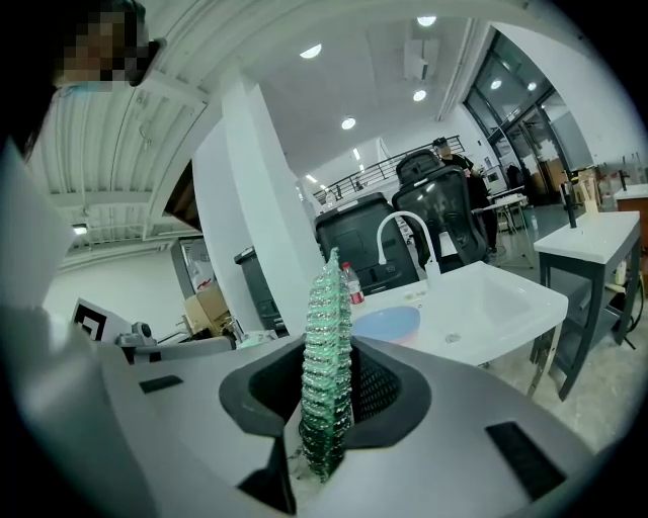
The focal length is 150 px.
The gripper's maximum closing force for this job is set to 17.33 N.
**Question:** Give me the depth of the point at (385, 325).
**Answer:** 50.8cm

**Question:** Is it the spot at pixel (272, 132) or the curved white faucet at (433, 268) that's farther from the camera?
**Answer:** The spot at pixel (272, 132)

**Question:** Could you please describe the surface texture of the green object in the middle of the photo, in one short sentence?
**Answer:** It has a shiny, ridged surface with bands running around it.

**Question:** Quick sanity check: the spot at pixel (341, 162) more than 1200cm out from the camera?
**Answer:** No

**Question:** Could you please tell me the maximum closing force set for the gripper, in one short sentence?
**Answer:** The maximum closing force is set to 17.33 N.

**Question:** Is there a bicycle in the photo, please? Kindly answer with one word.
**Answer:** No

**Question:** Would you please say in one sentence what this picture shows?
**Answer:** A wide-angle view of a bright indoor workspace shows a shiny green object upright near the gripper, with a white sink and faucet, dark chairs, tables and people around it.

